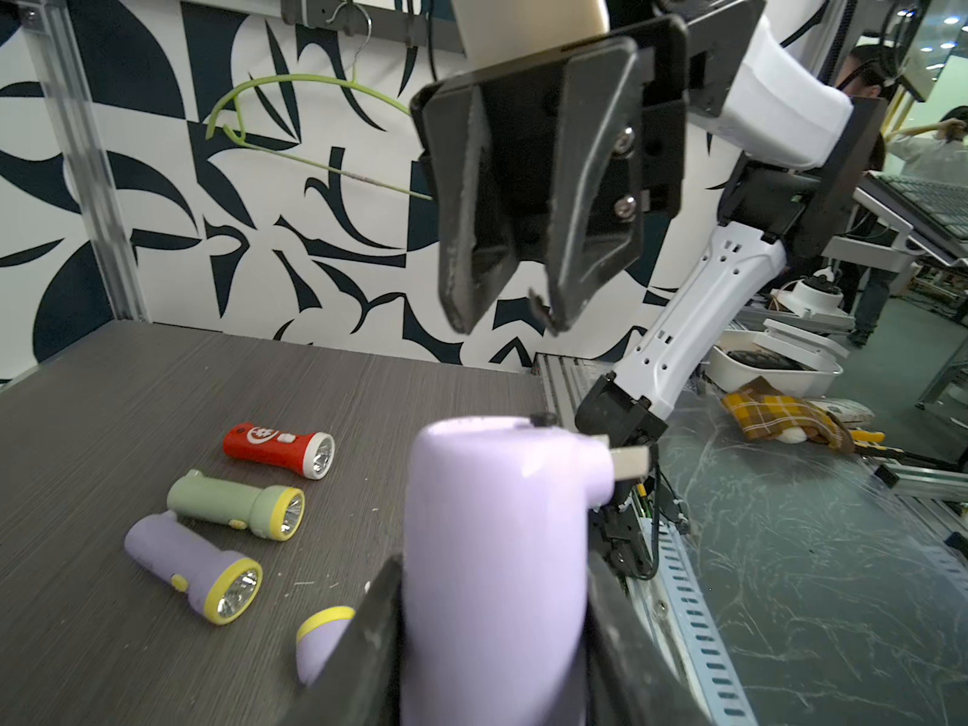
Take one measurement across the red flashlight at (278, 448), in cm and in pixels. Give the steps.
Real size ~ 12.2 cm
Edges: (225, 437), (332, 459)
Size in pixels = sqrt((332 - 225)**2 + (459 - 437)**2) = 109 px
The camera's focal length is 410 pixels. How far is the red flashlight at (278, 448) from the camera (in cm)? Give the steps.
Depth = focal length * real size / size in pixels = 410 * 12.2 / 109 = 45.9 cm
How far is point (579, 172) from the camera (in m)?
0.111
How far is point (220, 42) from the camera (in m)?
0.550
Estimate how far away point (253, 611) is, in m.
0.345
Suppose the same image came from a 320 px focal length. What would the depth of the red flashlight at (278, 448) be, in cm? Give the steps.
Depth = focal length * real size / size in pixels = 320 * 12.2 / 109 = 35.8 cm
